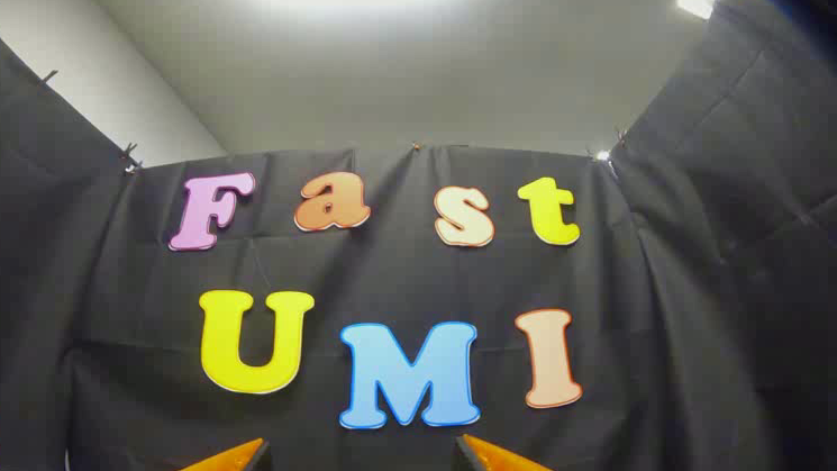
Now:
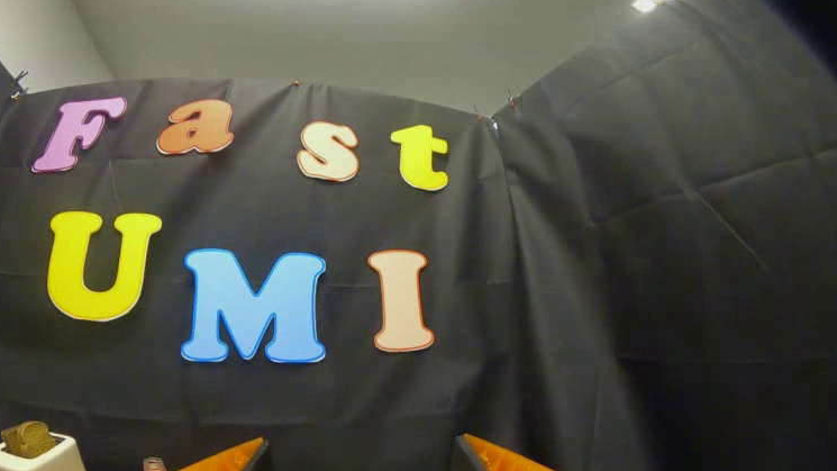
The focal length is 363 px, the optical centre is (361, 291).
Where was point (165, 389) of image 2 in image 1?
[324, 454]
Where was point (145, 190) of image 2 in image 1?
[292, 268]
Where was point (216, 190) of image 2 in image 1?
[361, 264]
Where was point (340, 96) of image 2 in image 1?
[462, 156]
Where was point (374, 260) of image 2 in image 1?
[521, 321]
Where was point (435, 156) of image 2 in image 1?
[563, 208]
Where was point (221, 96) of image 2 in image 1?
[348, 167]
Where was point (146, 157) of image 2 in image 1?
[287, 235]
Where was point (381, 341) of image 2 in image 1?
[532, 398]
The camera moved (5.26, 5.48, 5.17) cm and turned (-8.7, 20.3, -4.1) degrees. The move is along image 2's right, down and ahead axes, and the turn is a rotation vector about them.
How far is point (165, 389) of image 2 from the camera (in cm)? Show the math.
In image 1: (324, 454)
Lens distortion: too large to triangulate
Estimated depth: about 71.0 cm
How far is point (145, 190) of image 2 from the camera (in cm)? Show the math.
In image 1: (292, 268)
Lens distortion: too large to triangulate
Estimated depth: about 78.8 cm
